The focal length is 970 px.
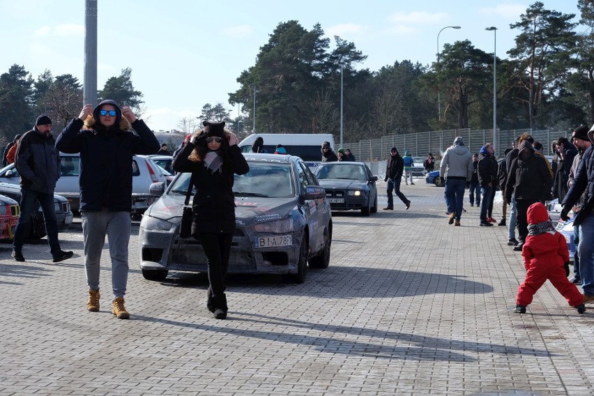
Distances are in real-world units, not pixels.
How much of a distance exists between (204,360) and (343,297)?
353 cm

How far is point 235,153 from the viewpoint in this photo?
8633mm

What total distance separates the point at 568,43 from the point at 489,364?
67813 millimetres

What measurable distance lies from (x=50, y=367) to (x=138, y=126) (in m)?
2.91

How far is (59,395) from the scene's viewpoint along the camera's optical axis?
5660 millimetres

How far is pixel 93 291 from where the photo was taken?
889 centimetres

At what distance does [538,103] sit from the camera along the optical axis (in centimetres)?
7338

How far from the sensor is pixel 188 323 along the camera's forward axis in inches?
328

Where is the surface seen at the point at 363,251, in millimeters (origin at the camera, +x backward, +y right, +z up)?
(-15328, 1057, -847)

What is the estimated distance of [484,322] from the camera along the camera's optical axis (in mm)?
8602

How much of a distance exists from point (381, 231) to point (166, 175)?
5151mm

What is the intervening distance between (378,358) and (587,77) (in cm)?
6569

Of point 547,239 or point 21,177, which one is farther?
point 21,177

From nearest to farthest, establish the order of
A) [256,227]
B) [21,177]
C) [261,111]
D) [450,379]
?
[450,379] < [256,227] < [21,177] < [261,111]

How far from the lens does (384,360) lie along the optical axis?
22.6ft

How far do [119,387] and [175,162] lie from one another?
308cm

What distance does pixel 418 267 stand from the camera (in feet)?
43.1

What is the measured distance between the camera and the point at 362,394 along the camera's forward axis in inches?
230

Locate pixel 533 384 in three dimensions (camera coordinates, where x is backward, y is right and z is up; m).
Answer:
(-6.12, 1.50, -1.18)

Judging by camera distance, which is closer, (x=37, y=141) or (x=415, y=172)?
(x=37, y=141)

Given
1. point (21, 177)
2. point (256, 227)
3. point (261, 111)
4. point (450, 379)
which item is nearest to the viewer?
point (450, 379)

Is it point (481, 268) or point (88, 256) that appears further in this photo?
point (481, 268)

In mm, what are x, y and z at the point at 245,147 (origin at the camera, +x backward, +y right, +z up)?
(-38125, -2052, 1997)
